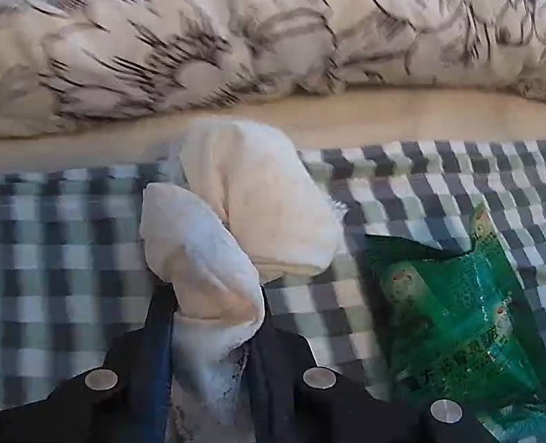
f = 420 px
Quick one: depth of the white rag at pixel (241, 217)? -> The white rag at pixel (241, 217) is at a depth of 4.2 in.
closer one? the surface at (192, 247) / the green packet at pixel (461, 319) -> Looking at the surface at (192, 247) and the green packet at pixel (461, 319), what sits nearer the lens is the surface at (192, 247).
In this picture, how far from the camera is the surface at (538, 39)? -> The surface at (538, 39) has a depth from the camera of 6.8 in.
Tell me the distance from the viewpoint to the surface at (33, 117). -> The depth of the surface at (33, 117) is 5.6 in.
